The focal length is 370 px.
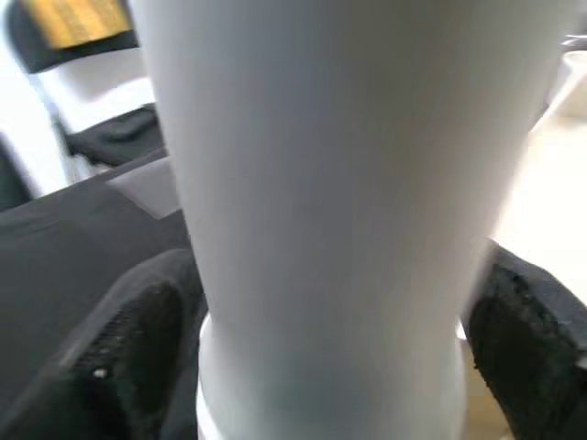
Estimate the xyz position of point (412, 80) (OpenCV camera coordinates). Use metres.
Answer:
(0.013, -0.015, 0.041)

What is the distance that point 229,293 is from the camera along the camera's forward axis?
62 mm

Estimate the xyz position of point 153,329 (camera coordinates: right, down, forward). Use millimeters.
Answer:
(-26, 21, 67)

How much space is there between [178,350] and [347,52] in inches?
2.46

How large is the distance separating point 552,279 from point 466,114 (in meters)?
0.044

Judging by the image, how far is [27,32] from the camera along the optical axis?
33.48 inches

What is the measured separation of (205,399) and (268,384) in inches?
0.88

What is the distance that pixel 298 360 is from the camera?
61 mm

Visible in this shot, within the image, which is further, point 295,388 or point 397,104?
point 295,388

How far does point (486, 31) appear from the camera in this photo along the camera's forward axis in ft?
0.130

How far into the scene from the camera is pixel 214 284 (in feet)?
0.211

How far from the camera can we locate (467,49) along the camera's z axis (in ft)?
0.132

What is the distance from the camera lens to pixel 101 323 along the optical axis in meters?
0.062

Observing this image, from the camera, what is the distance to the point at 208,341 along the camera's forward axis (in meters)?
0.076

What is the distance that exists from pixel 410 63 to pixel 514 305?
0.166 ft

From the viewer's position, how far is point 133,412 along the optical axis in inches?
2.39

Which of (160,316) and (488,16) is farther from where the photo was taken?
(160,316)

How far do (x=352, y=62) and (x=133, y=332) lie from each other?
2.16 inches

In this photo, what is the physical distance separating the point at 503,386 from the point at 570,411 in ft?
0.044

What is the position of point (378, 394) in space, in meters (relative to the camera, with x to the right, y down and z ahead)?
(0.014, 0.031, 0.064)

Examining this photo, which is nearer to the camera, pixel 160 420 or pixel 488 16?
pixel 488 16
